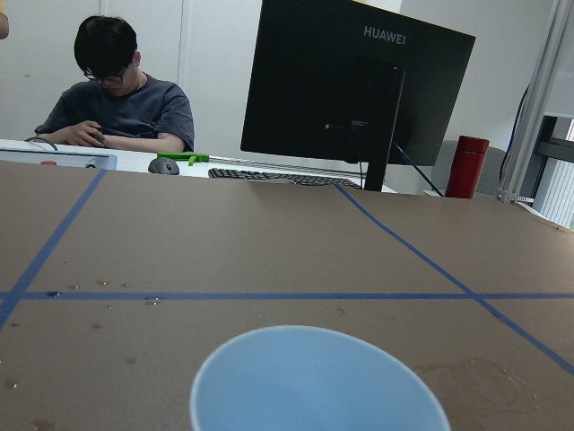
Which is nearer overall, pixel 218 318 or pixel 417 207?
pixel 218 318

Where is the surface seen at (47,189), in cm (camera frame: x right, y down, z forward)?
(-31.1, -3.1, 53.7)

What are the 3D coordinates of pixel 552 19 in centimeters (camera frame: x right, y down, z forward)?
(49.6, -36.5, 77.1)

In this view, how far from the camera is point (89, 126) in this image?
4.730 ft

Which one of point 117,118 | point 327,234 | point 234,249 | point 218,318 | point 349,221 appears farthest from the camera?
point 117,118

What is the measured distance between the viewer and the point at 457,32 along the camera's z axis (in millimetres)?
936

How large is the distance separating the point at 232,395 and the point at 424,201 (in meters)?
0.693

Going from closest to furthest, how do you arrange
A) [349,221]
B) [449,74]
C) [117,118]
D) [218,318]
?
[218,318], [349,221], [449,74], [117,118]

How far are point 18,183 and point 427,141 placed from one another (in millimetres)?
862

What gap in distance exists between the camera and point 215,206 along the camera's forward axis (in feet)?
1.884

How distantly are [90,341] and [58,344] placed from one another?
0.059 ft

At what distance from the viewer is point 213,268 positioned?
39.1 centimetres

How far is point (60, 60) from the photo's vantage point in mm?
2199

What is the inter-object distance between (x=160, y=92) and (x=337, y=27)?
0.950 meters

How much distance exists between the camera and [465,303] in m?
0.396

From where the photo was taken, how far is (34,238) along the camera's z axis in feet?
1.308

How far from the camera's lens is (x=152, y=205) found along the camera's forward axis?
54.1 centimetres

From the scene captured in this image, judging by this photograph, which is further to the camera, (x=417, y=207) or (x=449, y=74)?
(x=449, y=74)

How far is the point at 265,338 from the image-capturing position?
0.515 ft

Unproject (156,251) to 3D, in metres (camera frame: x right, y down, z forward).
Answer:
(-0.129, 0.037, 0.409)

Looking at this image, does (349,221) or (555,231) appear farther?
(555,231)

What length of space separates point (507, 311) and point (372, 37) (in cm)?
64.0

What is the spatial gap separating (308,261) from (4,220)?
319 millimetres
